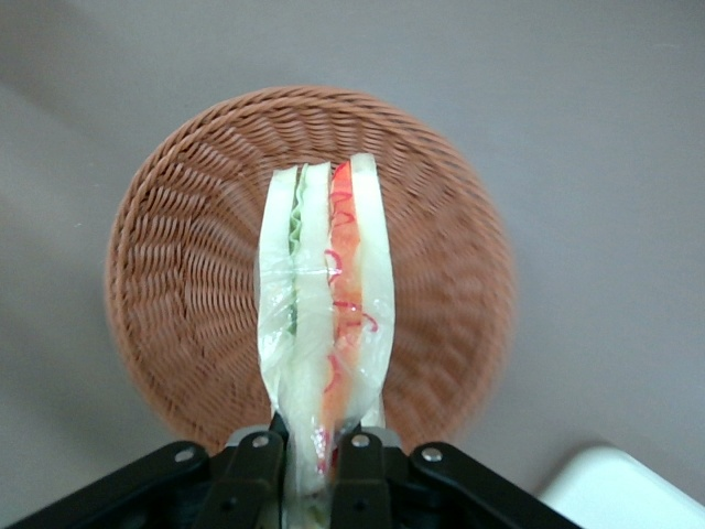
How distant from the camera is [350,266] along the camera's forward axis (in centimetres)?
14.6

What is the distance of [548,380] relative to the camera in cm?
35.4

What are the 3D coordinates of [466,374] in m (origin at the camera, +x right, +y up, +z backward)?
(0.080, -0.075, -0.308)

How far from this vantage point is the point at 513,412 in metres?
0.360

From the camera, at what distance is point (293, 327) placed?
0.455 ft

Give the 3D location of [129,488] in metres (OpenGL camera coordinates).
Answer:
(-0.051, -0.049, -0.096)

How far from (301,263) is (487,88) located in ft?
0.833

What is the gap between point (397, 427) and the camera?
33.0cm

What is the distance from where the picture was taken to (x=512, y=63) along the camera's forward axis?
32.1 cm

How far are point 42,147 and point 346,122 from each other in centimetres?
26.4

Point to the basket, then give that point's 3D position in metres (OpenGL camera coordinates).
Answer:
[188, 265], at (-0.137, 0.004, -0.349)

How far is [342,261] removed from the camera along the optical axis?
146 mm

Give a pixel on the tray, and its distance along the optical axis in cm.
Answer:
(627, 496), 36.1 cm

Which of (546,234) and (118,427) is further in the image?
(118,427)

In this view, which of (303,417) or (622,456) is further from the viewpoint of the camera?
(622,456)

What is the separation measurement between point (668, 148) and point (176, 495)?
38.5cm

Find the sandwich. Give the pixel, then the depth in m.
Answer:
(321, 309), 0.140 m

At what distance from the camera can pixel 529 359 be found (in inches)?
13.89

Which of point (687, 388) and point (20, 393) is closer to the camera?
point (687, 388)

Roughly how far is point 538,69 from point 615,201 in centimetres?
11.7
